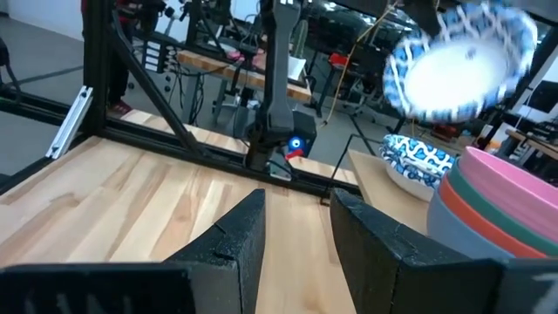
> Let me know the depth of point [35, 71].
I'd say 108 inches.
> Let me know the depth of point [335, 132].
I'd say 153 inches.
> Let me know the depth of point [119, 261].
I'd say 15 inches.
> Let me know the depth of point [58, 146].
I'd say 21 inches.
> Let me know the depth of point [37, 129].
I'd say 24 inches.
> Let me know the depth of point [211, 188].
I'd say 23 inches.
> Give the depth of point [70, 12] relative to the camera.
Around 150 inches.
